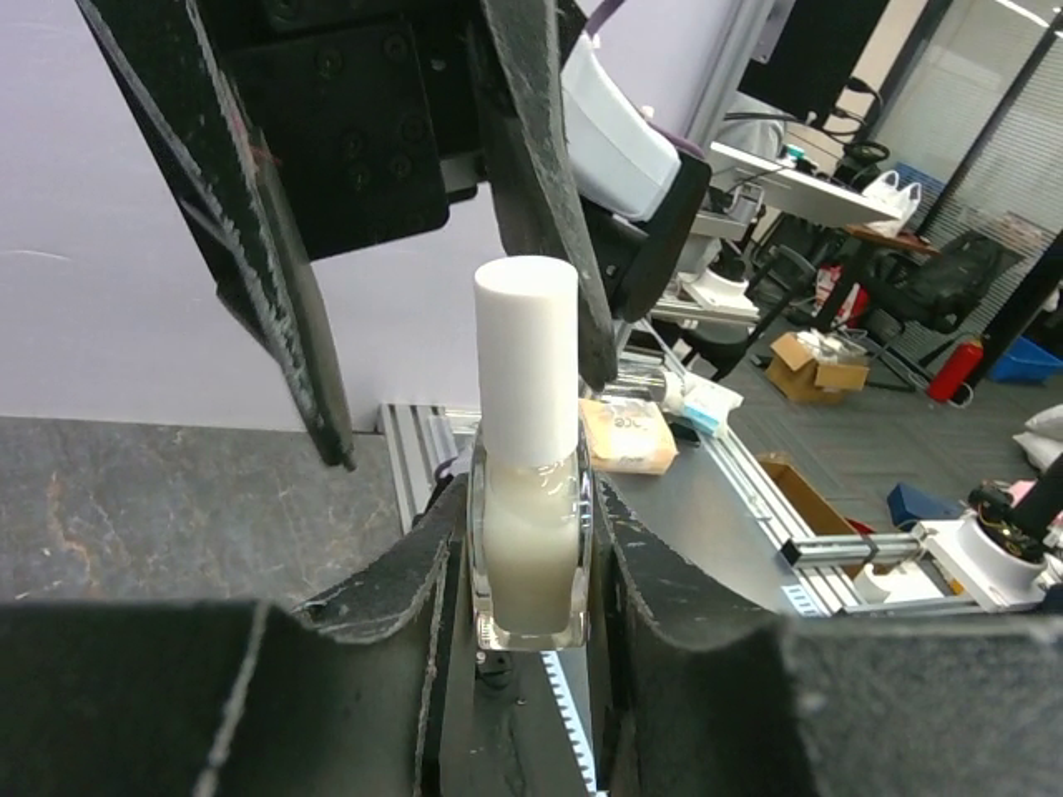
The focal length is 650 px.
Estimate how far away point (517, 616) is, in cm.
11.1
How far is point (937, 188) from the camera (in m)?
3.896
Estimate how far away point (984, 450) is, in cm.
338.0
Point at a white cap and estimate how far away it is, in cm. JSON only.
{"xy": [525, 294], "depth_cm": 9.0}
